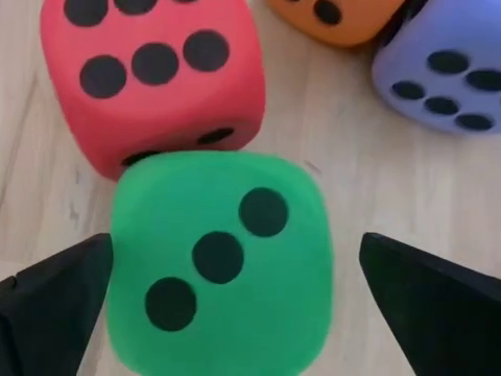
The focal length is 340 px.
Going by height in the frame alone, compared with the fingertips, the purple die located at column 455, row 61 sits higher.
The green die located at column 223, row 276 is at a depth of 4in.
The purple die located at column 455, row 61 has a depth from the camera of 6in.
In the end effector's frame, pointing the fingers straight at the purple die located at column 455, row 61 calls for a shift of 4in right and 2in up.
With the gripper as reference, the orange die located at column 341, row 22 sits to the right.
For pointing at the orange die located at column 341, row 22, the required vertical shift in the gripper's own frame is up.
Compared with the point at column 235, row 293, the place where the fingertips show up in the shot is higher.
